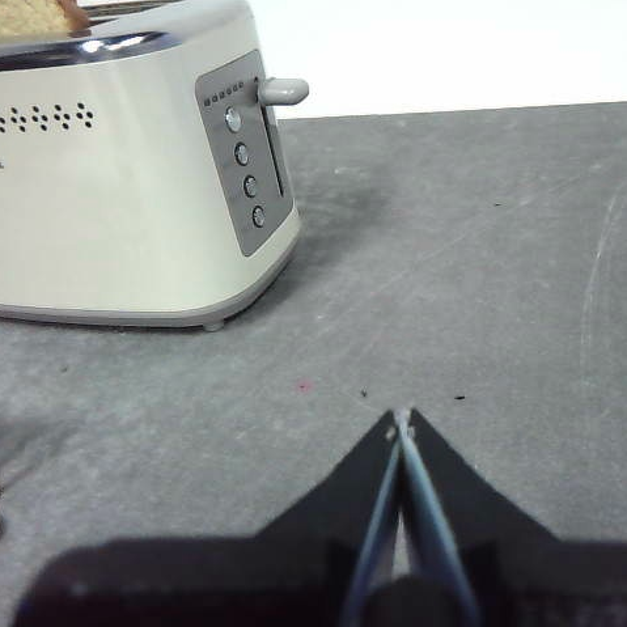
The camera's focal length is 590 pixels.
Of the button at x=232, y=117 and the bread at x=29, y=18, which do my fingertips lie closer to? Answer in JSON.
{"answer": "button"}
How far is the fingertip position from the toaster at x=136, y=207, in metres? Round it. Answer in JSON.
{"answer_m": 0.26}
